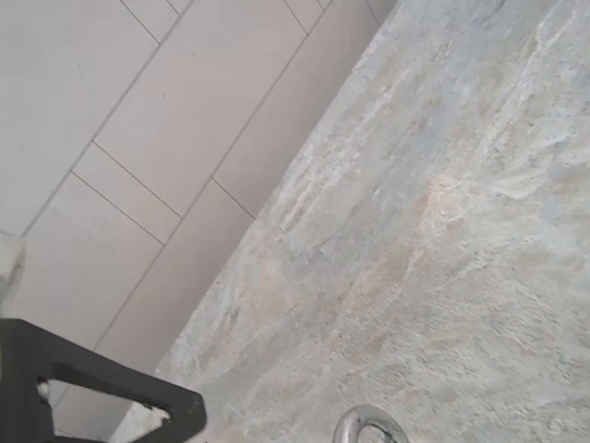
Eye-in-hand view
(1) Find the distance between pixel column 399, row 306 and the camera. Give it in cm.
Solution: 38 centimetres
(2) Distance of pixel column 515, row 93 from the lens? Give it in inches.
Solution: 17 inches
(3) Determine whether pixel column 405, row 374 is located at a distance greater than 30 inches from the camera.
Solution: no
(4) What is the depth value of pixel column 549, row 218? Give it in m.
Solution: 0.34 metres
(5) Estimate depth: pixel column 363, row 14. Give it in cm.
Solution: 74 centimetres
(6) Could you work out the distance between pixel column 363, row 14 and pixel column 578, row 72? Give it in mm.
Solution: 383 millimetres
